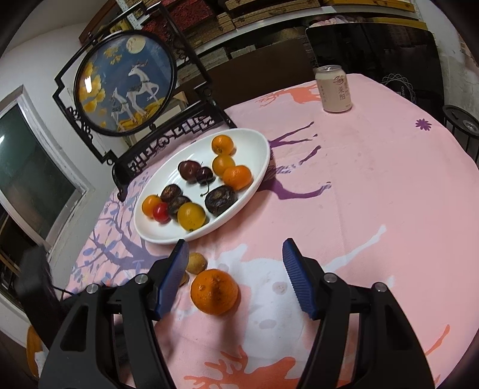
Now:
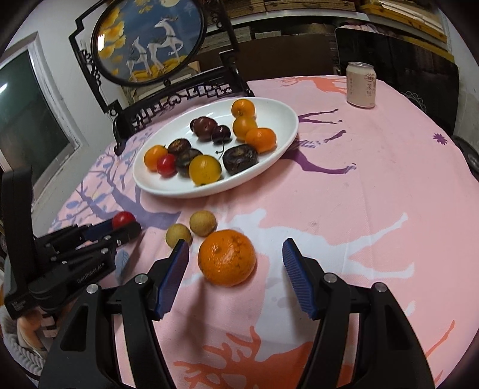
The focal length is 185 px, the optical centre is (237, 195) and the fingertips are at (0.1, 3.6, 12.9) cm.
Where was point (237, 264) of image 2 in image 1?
[219, 298]
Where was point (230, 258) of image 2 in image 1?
[212, 293]
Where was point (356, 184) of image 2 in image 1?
[331, 204]
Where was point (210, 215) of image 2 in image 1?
[199, 256]
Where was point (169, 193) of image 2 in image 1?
[165, 241]
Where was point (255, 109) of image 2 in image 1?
[234, 142]
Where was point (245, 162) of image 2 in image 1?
[223, 204]
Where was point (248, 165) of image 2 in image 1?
[227, 205]
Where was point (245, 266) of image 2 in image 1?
[228, 298]
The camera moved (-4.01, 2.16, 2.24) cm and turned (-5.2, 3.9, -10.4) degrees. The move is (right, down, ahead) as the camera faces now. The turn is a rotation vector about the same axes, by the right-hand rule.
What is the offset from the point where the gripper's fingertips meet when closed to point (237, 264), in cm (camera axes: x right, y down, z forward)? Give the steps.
Same point in image 1: (219, 298)
Lens distortion: too large to triangulate
Depth: about 12.3 cm
Right of the camera: about 0.0 cm
Down from the camera: about 4.9 cm
Offset = (right, down, depth) - fingertips = (0.0, 4.9, 12.3) - (0.1, 3.6, 12.9) = (-0.1, 1.3, -0.6) cm
Is that point where the fingertips would close? maybe
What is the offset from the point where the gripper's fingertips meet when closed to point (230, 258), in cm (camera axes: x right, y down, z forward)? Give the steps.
Same point in image 1: (212, 293)
Lens distortion: too large to triangulate
Depth: about 12.4 cm
Right of the camera: about -0.5 cm
Down from the camera: about 4.4 cm
Offset = (right, down, depth) - fingertips = (-0.5, 4.4, 12.4) - (0.1, 3.6, 12.9) = (-0.6, 0.8, -0.5) cm
Is that point where the fingertips would close? yes
